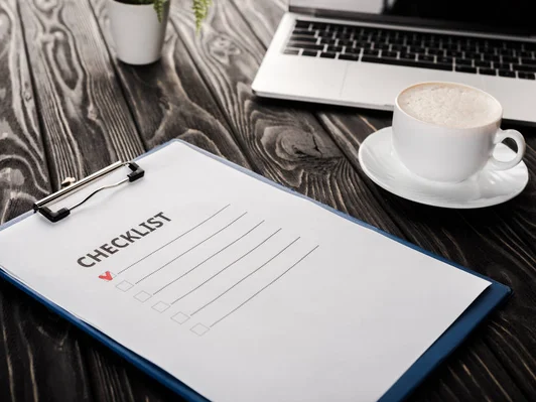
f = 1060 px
<question>What's the range from the camera to the cup handle at 519,149?</question>
<answer>90.7 cm</answer>
<question>camera to the white coffee cup at 447,134 distance pls</question>
<answer>88.3 cm</answer>
<question>what is distance of the white saucer at 439,191 to the camera</question>
<answer>90.7 cm</answer>
